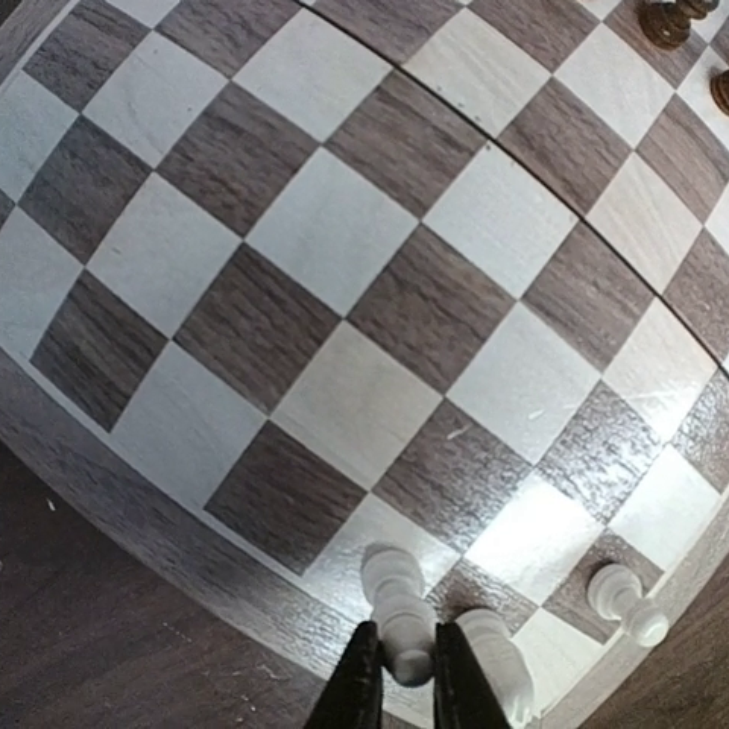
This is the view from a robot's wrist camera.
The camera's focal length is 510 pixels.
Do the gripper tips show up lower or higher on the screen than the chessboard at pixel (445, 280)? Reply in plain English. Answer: In the 2D image, the gripper tips appear lower than the chessboard at pixel (445, 280).
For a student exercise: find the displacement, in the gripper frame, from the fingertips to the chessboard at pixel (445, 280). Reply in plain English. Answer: 0.8 cm right, 5.9 cm up and 5.7 cm forward in the hand's frame.
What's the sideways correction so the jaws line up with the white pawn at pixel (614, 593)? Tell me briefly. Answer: About 5.7 cm right.
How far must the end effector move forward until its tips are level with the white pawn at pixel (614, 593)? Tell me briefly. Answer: 2.8 cm.
